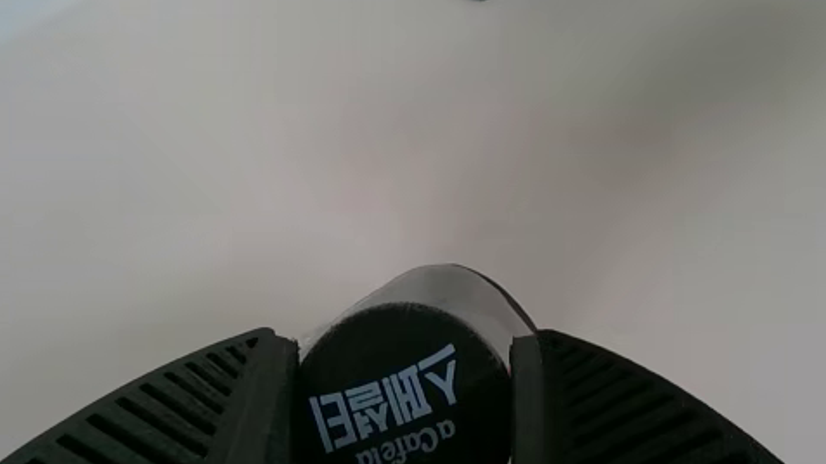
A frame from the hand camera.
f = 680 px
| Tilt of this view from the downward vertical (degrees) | 23 degrees |
